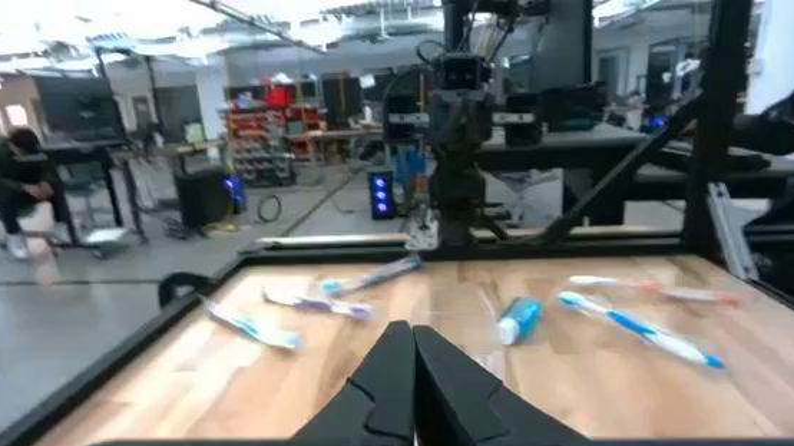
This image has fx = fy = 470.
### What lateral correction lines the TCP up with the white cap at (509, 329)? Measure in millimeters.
right: 108 millimeters

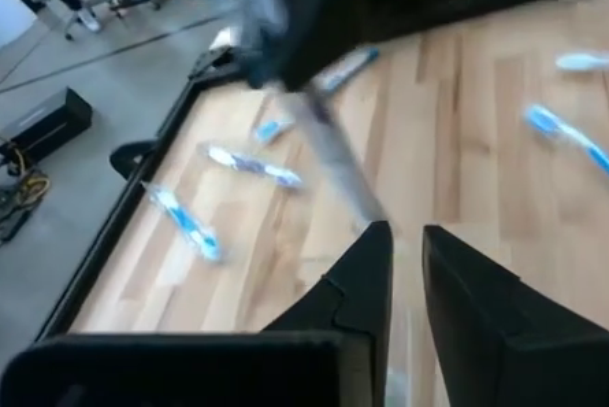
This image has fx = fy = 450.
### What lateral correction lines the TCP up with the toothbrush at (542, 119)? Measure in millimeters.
right: 138 millimeters

